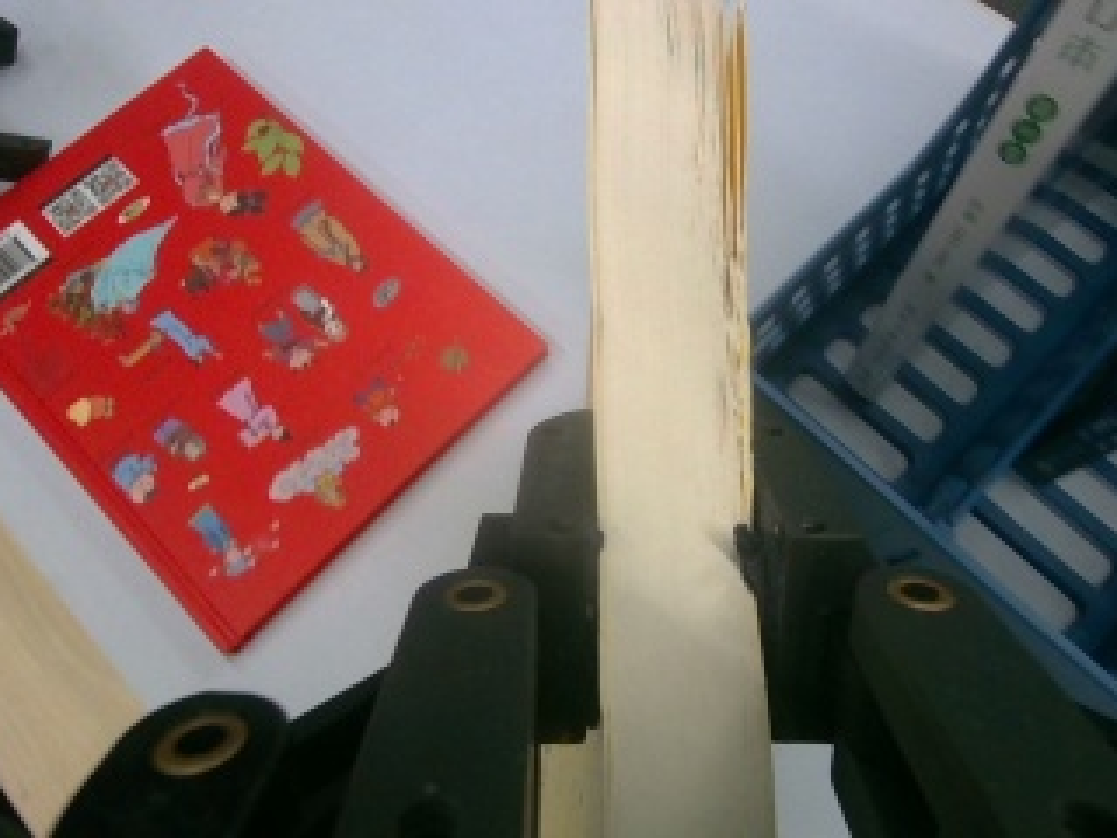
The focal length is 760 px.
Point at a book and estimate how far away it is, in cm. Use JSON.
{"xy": [239, 340], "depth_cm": 32.7}
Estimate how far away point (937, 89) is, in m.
0.37
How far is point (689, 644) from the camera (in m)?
0.08
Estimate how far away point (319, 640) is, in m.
0.29
